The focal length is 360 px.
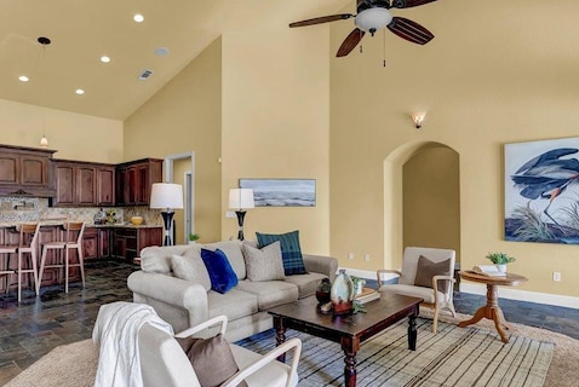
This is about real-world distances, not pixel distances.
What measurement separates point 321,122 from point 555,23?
11.6ft

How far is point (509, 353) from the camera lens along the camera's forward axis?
3228 millimetres

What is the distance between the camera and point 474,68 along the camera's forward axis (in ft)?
18.3

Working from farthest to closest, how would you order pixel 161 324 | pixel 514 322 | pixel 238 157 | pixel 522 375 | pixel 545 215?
1. pixel 238 157
2. pixel 545 215
3. pixel 514 322
4. pixel 522 375
5. pixel 161 324

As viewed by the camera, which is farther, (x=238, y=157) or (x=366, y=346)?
(x=238, y=157)

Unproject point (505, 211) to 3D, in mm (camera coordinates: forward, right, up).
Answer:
(5225, 2977, -255)

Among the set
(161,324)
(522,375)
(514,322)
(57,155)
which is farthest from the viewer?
(57,155)

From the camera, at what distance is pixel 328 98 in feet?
23.2

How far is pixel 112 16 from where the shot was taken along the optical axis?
18.2 feet

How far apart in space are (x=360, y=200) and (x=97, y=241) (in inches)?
235

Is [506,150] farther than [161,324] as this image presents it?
Yes

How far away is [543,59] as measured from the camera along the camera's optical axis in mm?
5102

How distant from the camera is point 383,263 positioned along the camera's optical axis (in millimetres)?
6365

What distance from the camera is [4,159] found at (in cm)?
668

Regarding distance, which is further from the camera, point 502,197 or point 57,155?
point 57,155

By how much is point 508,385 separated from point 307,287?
1853mm

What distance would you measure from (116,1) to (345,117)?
420 centimetres

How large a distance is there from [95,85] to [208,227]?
3947mm

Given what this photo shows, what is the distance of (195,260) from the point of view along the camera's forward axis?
3.33 m

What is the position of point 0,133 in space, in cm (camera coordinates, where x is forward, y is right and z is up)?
(695, -597, 124)

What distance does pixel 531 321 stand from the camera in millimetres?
4235

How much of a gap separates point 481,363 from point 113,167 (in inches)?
329

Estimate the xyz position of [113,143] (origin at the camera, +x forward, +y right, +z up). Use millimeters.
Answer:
(8780, -4493, 1273)
